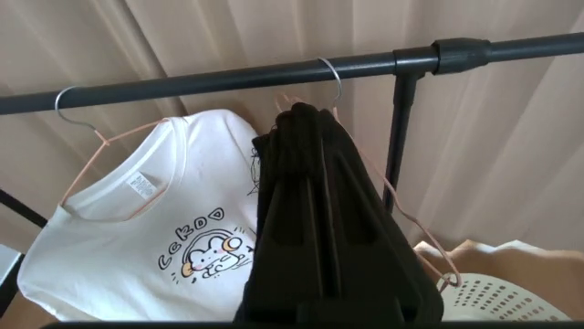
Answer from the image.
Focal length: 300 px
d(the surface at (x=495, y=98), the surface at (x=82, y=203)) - 84.4 centimeters
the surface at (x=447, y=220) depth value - 113.0 centimeters
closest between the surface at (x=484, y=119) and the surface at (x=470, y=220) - the surface at (x=484, y=119)
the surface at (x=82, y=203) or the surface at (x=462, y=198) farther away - the surface at (x=462, y=198)
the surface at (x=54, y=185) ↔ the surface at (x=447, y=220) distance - 138.6 centimeters
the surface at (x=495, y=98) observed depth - 68.2 centimeters
